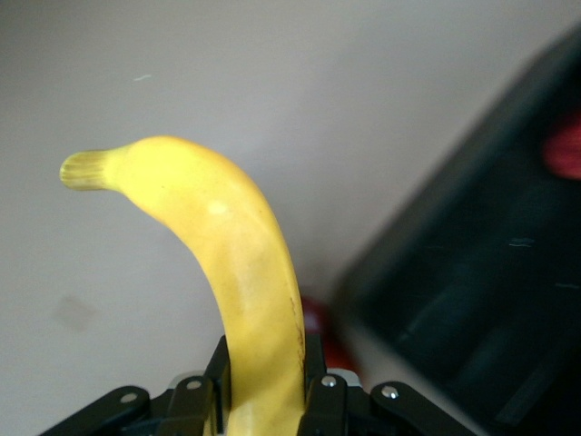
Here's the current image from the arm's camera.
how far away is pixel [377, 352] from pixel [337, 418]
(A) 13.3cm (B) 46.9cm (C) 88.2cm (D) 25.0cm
D
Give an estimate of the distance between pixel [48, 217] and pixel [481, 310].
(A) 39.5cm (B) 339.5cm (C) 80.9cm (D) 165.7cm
A
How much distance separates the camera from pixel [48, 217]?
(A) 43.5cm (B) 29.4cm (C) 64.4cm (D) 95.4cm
B
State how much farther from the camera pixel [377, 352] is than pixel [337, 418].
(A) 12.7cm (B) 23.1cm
B
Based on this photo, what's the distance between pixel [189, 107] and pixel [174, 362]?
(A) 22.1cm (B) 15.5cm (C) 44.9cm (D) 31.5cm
A
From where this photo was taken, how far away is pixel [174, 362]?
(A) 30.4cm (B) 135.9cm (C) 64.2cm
A
